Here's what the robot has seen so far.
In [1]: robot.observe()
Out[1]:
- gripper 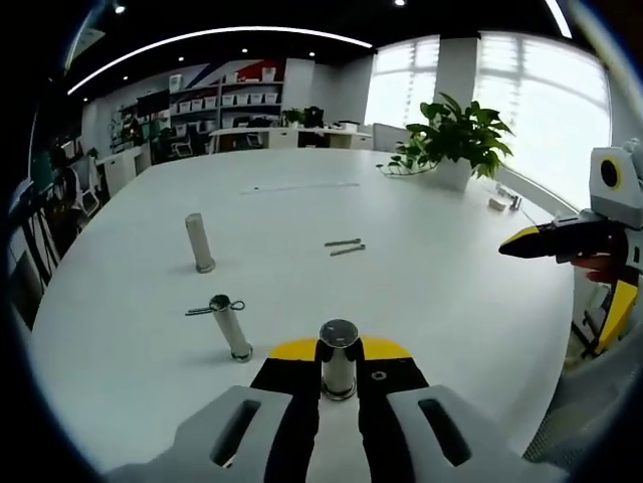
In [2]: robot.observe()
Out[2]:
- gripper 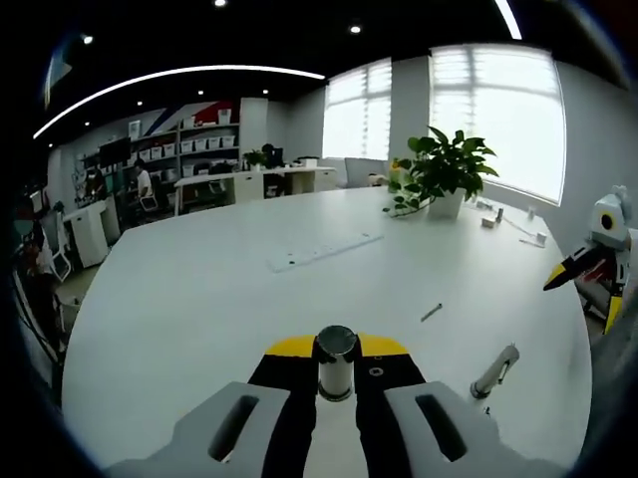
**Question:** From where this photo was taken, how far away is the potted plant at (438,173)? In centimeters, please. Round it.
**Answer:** ~69 cm

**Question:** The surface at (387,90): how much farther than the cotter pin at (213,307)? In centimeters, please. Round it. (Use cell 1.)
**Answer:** ~288 cm

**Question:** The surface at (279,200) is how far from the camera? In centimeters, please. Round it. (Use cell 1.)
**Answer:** ~39 cm

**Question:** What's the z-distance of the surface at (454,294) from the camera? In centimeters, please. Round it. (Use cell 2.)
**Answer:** ~32 cm

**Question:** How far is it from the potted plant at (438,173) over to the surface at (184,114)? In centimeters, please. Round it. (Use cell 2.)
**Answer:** ~574 cm

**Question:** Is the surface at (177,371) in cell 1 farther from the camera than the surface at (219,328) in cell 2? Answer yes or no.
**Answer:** no

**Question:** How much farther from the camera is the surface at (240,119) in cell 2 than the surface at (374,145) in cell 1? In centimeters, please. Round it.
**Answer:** 266 cm

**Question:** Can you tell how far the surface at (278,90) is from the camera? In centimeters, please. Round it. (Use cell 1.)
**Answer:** ~397 cm

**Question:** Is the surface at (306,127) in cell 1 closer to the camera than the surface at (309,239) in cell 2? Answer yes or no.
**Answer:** no

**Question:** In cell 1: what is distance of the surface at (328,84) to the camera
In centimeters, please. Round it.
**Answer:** ~433 cm

